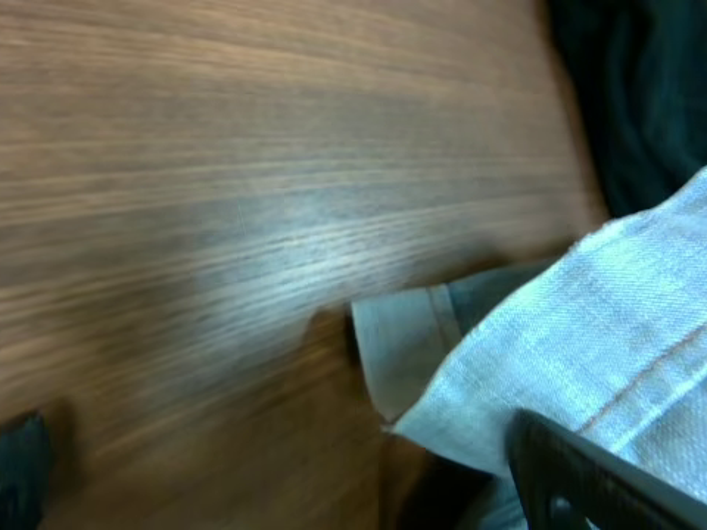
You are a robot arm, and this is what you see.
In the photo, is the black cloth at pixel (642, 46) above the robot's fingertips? yes
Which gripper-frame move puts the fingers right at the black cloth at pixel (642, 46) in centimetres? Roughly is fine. 23cm right / 7cm up / 27cm forward
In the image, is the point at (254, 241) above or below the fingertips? above
